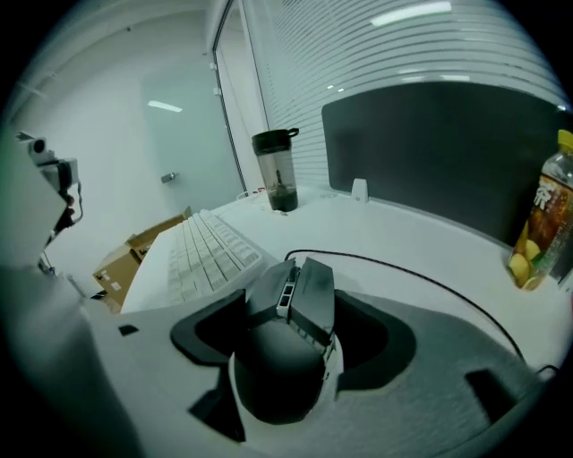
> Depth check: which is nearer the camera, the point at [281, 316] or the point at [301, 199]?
the point at [281, 316]
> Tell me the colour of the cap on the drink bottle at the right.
The bottle's cap is yellow.
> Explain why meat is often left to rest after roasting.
Resting lets the juices settle back through the meat, so less runs out when it is carved.
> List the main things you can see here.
I can see a mouse, a keyboard, a monitor, a tumbler with a dark lid, a drink bottle, a cardboard box, a door and window blinds on a white desk and behind it.
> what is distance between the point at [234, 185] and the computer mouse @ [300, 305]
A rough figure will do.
about 162 cm
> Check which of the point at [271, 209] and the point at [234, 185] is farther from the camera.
the point at [234, 185]
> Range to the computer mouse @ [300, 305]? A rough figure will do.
about 9 cm
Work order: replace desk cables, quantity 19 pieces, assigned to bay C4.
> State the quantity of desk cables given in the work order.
The work order gives a quantity of 19 pieces.
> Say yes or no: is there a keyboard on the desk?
Yes, there is.
